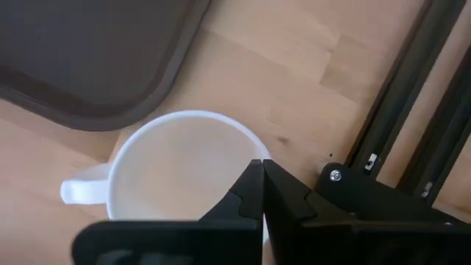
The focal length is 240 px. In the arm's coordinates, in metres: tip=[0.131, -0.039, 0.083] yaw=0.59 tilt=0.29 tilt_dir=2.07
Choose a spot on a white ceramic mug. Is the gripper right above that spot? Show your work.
White ceramic mug: at (203, 166)
Spot straight below the gripper: (244, 145)
Offset right in the image ≈ -0.035 m
Offset up in the image ≈ -0.016 m
Image right, in the arm's axes = (cos(yaw), sin(yaw)) = (cos(0.59), sin(0.59)) = (0.831, 0.556)
Image up, in the arm's axes = (-sin(yaw), cos(yaw)) = (-0.556, 0.831)
Move = offset right * image right + offset up * image up = -0.035 * (0.831, 0.556) + (-0.016) * (-0.556, 0.831) = (-0.020, -0.033) m
Goal = tip + move = (0.131, -0.039) + (-0.020, -0.033) = (0.111, -0.072) m
Length of the move = sqrt((-0.020)^2 + (-0.033)^2) = 0.039 m
Lined up (within 0.02 m)? 0.039 >= 0.02, so no
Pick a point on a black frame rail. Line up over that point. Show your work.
Black frame rail: at (366, 155)
Spot straight below the gripper: (244, 145)
Offset right in the image ≈ 0.101 m
Offset up in the image ≈ -0.007 m
Image right, in the arm's axes = (cos(yaw), sin(yaw)) = (cos(0.59), sin(0.59)) = (0.831, 0.556)
Image up, in the arm's axes = (-sin(yaw), cos(yaw)) = (-0.556, 0.831)
Move = offset right * image right + offset up * image up = 0.101 * (0.831, 0.556) + (-0.007) * (-0.556, 0.831) = (0.088, 0.050) m
Goal = tip + move = (0.131, -0.039) + (0.088, 0.050) = (0.219, 0.011) m
Length of the move = sqrt(0.088^2 + 0.050^2) = 0.101 m
Lined up to begin with (within 0.02 m)? 0.101 >= 0.02, so no
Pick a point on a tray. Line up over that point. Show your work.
Tray: at (92, 52)
Spot straight below the gripper: (244, 145)
Offset right in the image ≈ -0.126 m
Offset up in the image ≈ 0.077 m
Image right, in the arm's axes = (cos(yaw), sin(yaw)) = (cos(0.59), sin(0.59)) = (0.831, 0.556)
Image up, in the arm's axes = (-sin(yaw), cos(yaw)) = (-0.556, 0.831)
Move = offset right * image right + offset up * image up = -0.126 * (0.831, 0.556) + 0.077 * (-0.556, 0.831) = (-0.148, -0.006) m
Goal = tip + move = (0.131, -0.039) + (-0.148, -0.006) = (-0.017, -0.045) m
Length of the move = sqrt((-0.148)^2 + (-0.006)^2) = 0.148 m
Lined up to begin with (within 0.02 m)? 0.148 >= 0.02, so no
